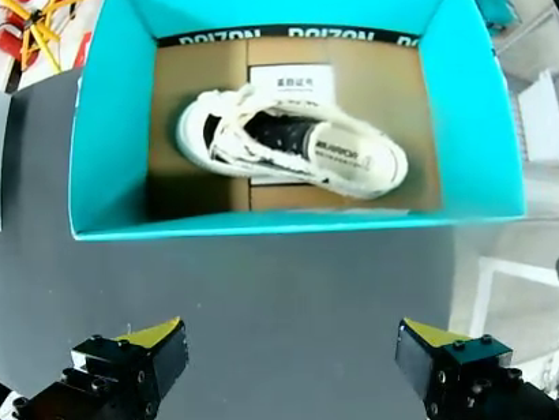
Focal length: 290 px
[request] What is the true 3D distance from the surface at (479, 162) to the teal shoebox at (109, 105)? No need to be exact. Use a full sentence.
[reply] The teal shoebox at (109, 105) lies at a distance from the surface at (479, 162) of about 16 inches.
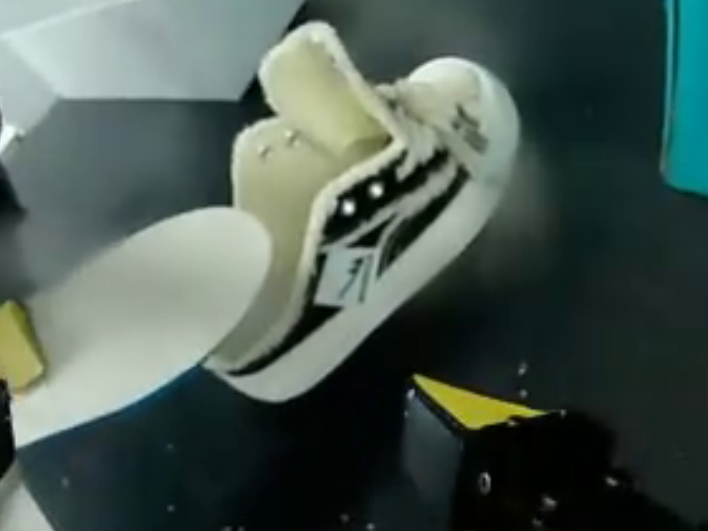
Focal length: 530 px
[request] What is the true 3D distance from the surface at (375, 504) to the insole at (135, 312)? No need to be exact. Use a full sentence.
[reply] The insole at (135, 312) lies at a distance from the surface at (375, 504) of about 6 inches.
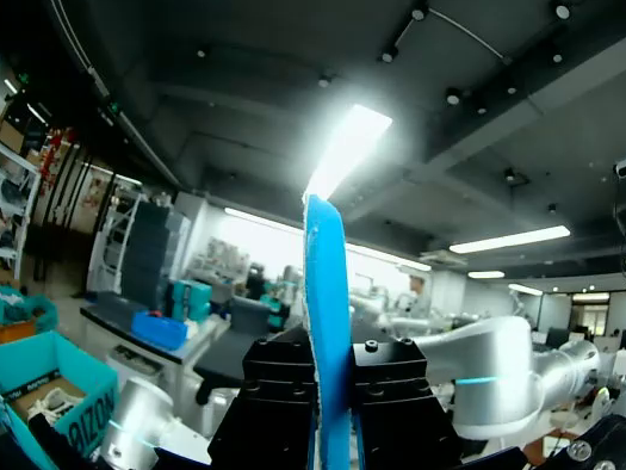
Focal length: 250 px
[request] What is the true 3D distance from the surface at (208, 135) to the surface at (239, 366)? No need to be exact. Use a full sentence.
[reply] The surface at (239, 366) lies at a distance from the surface at (208, 135) of about 131 inches.
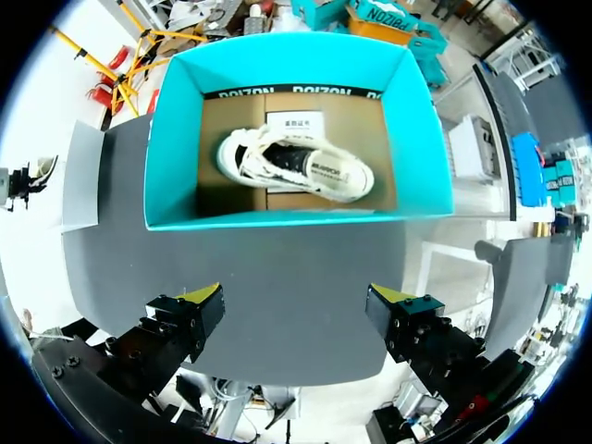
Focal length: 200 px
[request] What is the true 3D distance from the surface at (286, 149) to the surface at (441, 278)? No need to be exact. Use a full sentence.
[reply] The surface at (441, 278) lies at a distance from the surface at (286, 149) of about 18 inches.
